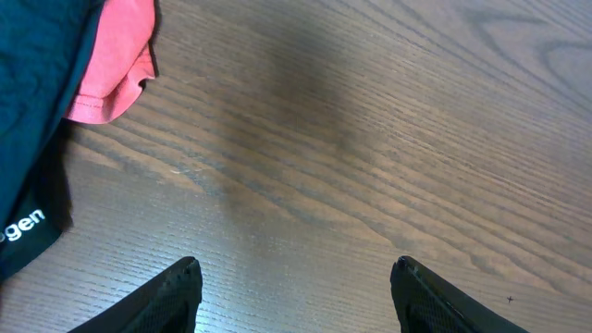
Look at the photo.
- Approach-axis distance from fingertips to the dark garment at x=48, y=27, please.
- 4.7 inches.
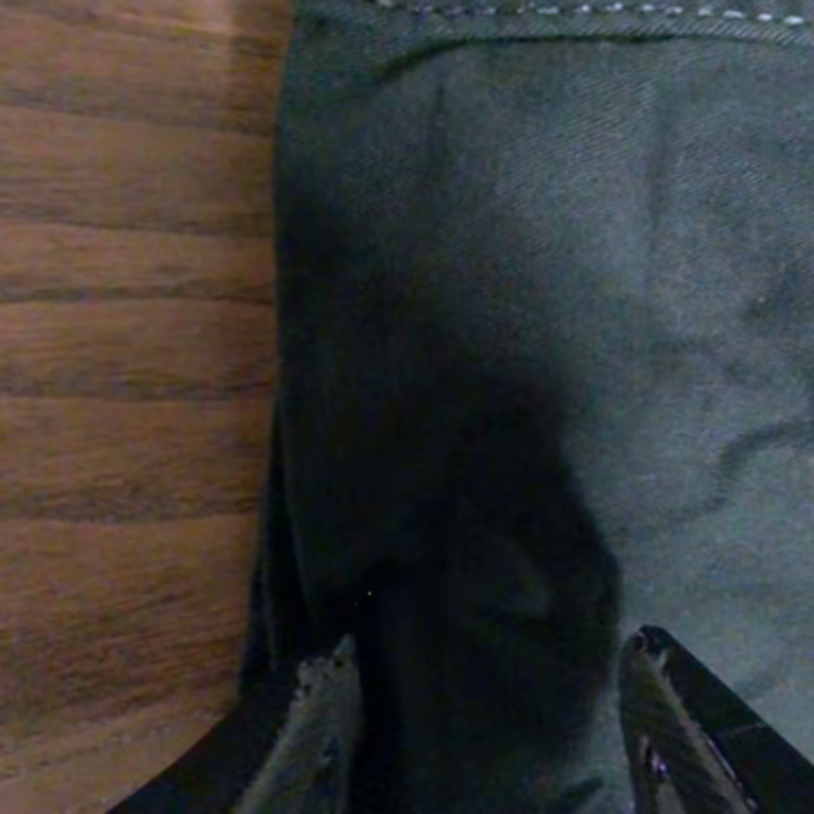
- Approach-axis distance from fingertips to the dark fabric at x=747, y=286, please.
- 2.1 inches.
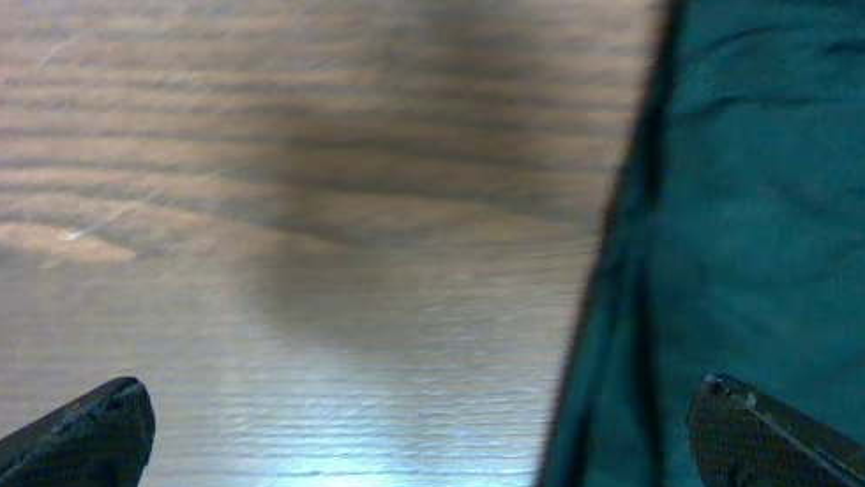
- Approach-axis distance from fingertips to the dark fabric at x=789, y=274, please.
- 4.0 inches.
